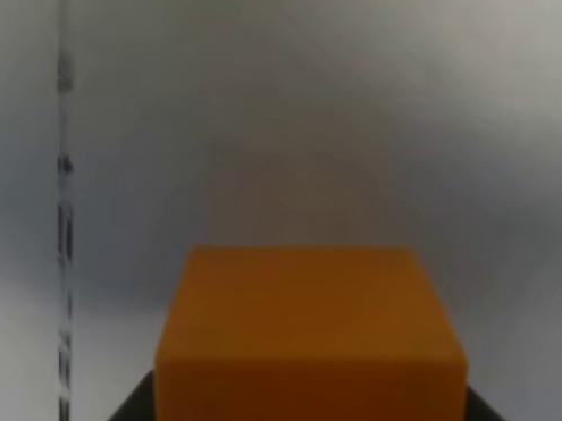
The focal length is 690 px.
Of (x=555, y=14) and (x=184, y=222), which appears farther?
(x=184, y=222)

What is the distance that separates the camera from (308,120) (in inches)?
5.25

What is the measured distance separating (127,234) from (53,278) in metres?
0.021

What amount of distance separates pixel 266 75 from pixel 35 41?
0.044m

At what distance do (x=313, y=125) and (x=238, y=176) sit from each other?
0.019m

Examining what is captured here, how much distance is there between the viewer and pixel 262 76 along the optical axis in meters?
0.131

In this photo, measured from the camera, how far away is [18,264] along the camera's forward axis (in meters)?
0.153

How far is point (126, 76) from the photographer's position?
0.436 ft

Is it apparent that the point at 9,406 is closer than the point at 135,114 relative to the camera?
No

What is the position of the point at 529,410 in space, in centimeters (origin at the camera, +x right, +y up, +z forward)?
(5.5, -4.5, 15.5)

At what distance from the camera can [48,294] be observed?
0.155m

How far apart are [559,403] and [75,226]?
4.42 inches

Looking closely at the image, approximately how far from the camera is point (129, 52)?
0.430ft

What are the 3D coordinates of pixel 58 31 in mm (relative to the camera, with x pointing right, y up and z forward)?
(-42, 34, 131)

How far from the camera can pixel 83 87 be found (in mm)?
135

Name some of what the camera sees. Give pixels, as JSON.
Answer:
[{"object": "orange cube", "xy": [308, 350]}]

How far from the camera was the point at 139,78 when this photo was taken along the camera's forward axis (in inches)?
5.23
